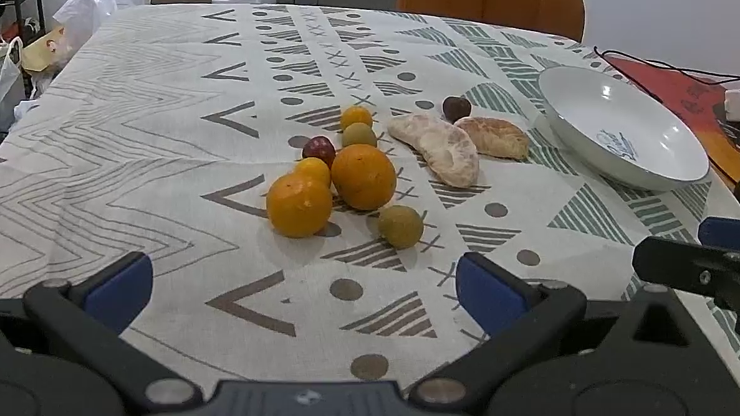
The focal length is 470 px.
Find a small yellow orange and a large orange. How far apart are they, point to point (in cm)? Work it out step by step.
Small yellow orange: pixel (355, 114), depth ≈ 36.1 cm
Large orange: pixel (365, 181), depth ≈ 28.2 cm
Gap in the image plane ≈ 4.7 cm
Depth gap = 36.1 − 28.2 = 7.9 cm
Straight-line distance = √(gap in the image plane² + depth gap²) = √(4.7² + 7.9²) = 9.2 cm
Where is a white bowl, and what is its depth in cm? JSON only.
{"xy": [615, 125], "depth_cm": 43.3}
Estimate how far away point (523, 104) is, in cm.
44.8
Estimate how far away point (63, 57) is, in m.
1.584
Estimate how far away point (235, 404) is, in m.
0.056
